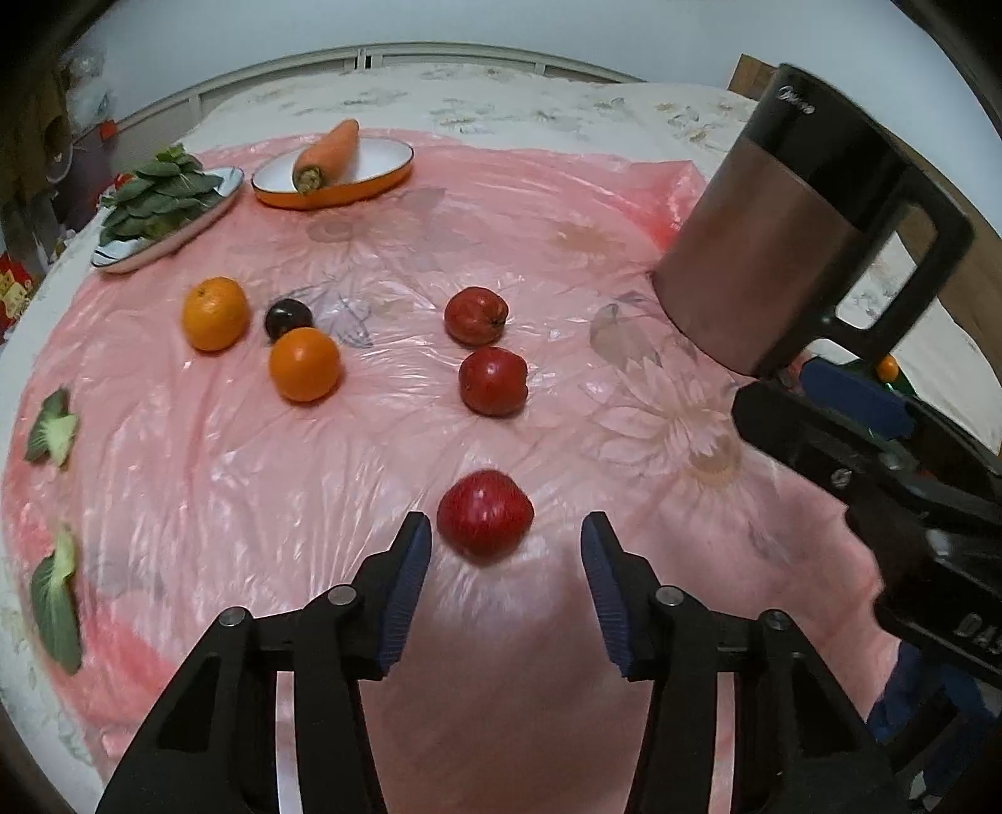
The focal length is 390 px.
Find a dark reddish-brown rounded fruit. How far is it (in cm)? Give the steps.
Pixel: (492, 374)
Endpoints: (493, 347), (493, 416)
Size in pixels = 416 - 347 = 69 px
True size ≈ 3.3 cm
Distance = focal length * true size / size in pixels = 390 * 3.3 / 69 = 18.7 cm
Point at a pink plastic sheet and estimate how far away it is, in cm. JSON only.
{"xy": [203, 493], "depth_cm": 13.5}
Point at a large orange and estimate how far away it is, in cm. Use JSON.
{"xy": [304, 363], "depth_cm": 16.1}
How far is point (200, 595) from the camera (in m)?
0.113
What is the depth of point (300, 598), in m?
0.125
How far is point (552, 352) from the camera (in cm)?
21.1
